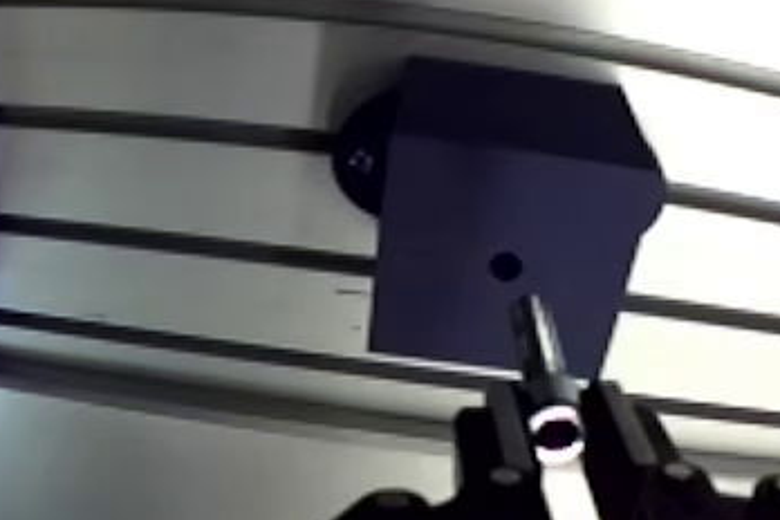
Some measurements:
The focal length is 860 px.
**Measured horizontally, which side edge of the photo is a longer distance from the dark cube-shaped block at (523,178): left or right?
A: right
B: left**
B

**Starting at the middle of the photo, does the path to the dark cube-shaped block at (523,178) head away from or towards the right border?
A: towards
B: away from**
A

